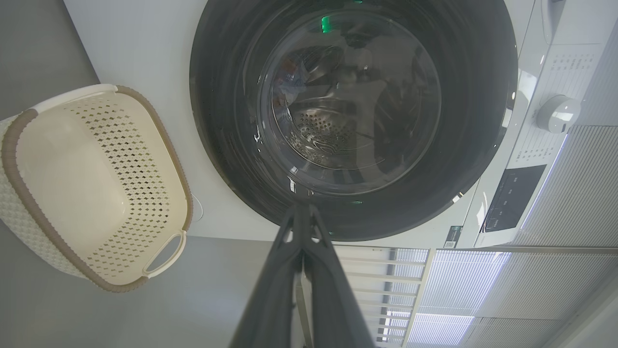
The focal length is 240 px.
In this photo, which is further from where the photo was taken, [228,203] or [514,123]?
[228,203]

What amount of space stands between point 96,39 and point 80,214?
29.5 centimetres

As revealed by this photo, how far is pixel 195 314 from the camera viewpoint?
0.690 meters

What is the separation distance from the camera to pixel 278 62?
0.376 metres

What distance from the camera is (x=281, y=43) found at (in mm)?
354

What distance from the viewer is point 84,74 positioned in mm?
394

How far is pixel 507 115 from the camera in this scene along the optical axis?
327mm

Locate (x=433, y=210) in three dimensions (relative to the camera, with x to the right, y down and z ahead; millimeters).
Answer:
(213, 72, 402)

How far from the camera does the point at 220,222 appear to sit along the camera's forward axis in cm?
54.7

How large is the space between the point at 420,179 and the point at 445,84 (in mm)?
153

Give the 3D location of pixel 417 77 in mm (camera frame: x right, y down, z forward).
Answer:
(165, -138, 352)

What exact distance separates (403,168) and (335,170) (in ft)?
0.401

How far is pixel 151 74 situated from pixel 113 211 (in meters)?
0.267

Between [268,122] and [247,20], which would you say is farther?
[268,122]

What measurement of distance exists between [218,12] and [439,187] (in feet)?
1.374

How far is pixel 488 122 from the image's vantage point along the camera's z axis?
1.100ft

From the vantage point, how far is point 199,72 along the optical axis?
356 millimetres

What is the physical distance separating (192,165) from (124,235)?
0.564ft

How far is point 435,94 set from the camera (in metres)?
0.355

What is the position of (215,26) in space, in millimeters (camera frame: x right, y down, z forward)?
(-127, -194, 317)
